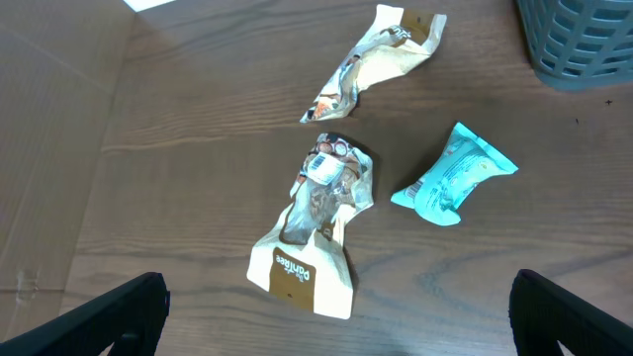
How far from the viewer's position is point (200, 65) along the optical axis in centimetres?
59.8

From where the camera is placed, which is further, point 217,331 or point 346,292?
point 217,331

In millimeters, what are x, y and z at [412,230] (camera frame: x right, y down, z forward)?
(113, 63, 388)

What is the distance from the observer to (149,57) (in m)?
0.655

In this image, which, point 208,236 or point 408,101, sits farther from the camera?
point 208,236

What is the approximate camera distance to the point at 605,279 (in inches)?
12.43

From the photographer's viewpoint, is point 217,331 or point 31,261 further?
point 31,261

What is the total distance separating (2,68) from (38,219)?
237 mm

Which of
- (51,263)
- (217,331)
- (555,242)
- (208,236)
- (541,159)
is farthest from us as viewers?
(51,263)

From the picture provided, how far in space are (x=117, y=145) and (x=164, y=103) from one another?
124 millimetres

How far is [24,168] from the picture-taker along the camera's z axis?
1.651ft

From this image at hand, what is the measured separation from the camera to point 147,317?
89 millimetres

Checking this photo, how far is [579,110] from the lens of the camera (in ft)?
1.210

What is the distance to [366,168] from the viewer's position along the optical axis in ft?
1.273

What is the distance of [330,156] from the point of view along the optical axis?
0.420 metres

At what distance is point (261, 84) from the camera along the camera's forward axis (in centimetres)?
53.5

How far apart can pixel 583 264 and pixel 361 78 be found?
13.10 inches

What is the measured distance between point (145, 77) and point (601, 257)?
2.506ft

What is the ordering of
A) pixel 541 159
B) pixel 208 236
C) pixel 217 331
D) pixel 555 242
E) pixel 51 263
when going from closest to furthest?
pixel 555 242, pixel 541 159, pixel 217 331, pixel 208 236, pixel 51 263

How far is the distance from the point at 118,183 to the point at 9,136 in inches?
6.32

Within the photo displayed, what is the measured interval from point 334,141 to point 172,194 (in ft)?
0.955

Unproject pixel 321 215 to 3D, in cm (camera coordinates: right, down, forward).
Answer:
(0.4, 4.5, 39.7)

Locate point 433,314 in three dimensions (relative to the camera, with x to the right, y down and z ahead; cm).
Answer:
(12.7, 15.2, 35.4)
